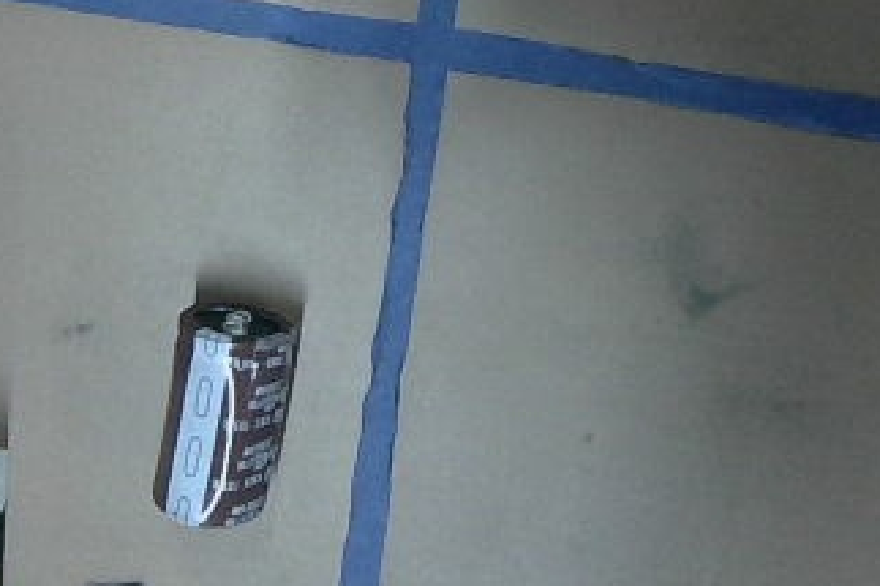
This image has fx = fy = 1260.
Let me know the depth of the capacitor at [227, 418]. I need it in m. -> Approximately 0.314 metres
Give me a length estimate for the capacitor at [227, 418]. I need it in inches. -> Approximately 2.2 inches
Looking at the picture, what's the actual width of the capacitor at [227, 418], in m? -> Approximately 0.030 metres
